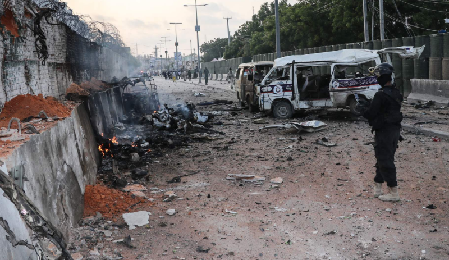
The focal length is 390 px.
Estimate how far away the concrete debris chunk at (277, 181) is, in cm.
644.1
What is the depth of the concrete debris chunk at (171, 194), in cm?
607.4
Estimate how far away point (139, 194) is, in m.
6.031
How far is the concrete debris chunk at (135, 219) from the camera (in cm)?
492.6
